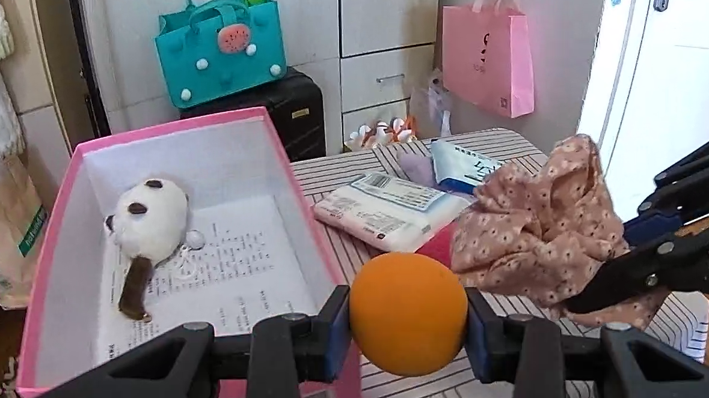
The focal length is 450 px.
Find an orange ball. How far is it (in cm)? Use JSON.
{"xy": [408, 304], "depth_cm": 12.5}
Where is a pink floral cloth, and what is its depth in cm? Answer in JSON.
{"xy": [536, 236], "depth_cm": 18.4}
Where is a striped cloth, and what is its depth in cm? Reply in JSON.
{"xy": [448, 393], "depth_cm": 30.8}
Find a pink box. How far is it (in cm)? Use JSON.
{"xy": [265, 260], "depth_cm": 40.4}
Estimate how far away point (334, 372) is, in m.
0.109
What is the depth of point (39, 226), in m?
0.916
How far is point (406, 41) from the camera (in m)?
1.385
